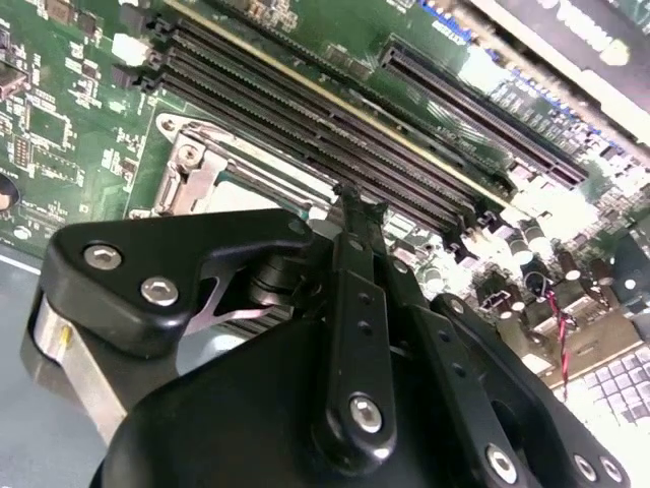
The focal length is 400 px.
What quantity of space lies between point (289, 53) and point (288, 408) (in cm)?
11.6

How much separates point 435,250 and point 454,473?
135 millimetres

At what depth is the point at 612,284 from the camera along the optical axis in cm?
18.5

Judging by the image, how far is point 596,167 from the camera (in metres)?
0.156

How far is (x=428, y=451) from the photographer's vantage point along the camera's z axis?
2.70 inches

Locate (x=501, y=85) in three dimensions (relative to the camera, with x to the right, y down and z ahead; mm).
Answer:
(62, -54, 139)

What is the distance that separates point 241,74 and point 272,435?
0.409 ft

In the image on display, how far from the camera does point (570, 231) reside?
0.579 ft

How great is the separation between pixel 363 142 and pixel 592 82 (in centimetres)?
9.3

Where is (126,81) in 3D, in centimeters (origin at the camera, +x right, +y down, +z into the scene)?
(-6.5, -5.3, 13.1)

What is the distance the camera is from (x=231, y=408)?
61 millimetres

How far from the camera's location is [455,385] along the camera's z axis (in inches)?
2.98

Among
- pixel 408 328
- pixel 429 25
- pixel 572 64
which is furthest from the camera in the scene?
pixel 429 25

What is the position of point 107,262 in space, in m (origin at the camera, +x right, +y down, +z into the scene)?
(-0.038, 0.004, 0.071)

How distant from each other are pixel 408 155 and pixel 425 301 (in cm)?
6.9

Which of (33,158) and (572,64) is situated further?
(33,158)

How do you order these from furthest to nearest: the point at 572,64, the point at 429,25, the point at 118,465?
the point at 429,25, the point at 572,64, the point at 118,465

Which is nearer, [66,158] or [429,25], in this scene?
[429,25]

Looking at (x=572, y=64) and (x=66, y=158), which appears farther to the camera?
(x=66, y=158)

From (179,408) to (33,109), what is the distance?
0.163 meters

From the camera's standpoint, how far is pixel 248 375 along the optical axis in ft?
0.221

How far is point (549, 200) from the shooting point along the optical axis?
16.7cm

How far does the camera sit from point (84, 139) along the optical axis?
0.169m
